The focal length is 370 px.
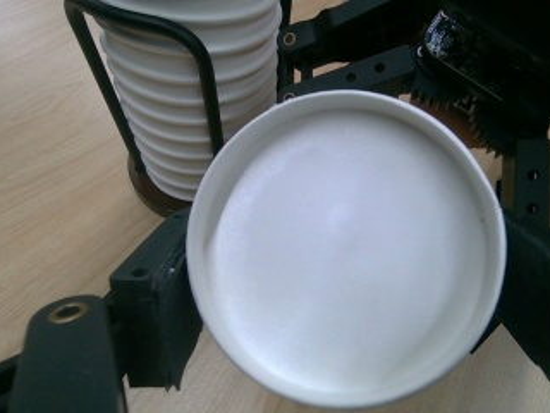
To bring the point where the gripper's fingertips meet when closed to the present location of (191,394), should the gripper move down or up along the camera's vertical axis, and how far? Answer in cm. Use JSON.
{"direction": "down", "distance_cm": 8.4}

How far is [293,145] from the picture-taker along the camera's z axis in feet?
0.250

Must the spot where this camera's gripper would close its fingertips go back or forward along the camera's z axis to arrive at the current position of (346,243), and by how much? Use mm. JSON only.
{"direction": "back", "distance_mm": 38}

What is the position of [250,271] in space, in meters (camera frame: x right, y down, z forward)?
(-0.005, 0.013, 0.077)

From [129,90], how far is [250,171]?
5.40 inches

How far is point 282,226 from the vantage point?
0.077 meters

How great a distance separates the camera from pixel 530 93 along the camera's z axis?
0.103 meters

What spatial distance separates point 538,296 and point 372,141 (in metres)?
0.046

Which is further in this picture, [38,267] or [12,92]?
[12,92]

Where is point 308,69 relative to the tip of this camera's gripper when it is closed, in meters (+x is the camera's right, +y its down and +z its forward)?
(-0.007, -0.058, 0.024)

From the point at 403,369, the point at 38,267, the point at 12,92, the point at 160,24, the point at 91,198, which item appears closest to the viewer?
the point at 403,369

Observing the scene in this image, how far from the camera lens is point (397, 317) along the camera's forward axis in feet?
0.235

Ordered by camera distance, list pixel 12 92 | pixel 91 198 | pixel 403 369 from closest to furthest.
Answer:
pixel 403 369
pixel 91 198
pixel 12 92

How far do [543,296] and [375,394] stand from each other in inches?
1.50

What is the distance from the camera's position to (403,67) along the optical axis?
0.387 feet

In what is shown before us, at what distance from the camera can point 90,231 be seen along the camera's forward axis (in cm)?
23.8

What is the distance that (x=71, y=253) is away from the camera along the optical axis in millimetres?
227

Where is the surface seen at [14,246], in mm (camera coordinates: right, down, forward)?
(-151, 24, 229)

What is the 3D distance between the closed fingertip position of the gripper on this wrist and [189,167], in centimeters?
12.7

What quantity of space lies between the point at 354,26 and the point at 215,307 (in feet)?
0.342

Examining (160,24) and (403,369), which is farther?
(160,24)

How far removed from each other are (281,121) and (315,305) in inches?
1.47

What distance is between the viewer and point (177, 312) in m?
0.077

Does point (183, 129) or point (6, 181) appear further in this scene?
point (6, 181)

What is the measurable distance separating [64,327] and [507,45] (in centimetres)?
12.0

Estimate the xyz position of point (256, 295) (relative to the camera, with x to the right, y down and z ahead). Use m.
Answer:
(-0.003, 0.018, 0.076)

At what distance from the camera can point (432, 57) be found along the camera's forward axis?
0.369 ft
